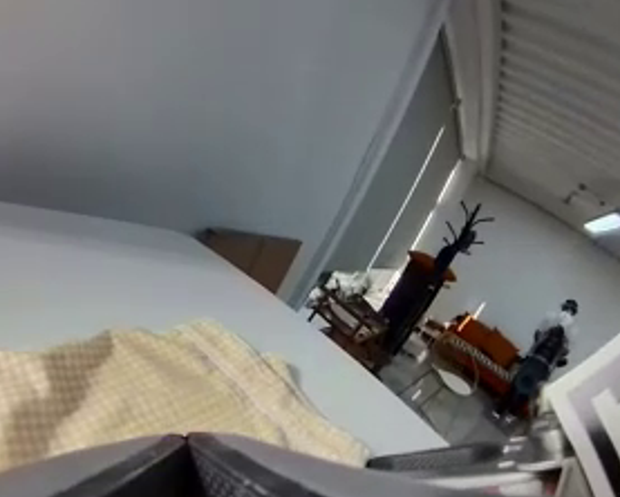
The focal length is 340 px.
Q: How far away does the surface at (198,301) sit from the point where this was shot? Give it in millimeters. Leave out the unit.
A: 374
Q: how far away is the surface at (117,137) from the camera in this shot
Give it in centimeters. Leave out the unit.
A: 53.0
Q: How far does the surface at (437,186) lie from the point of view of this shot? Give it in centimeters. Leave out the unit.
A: 426.6
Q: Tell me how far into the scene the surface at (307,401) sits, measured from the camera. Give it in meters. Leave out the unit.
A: 0.292
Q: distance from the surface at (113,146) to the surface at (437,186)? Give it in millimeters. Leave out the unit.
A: 4228
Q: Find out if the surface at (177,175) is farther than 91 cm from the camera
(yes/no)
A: No.
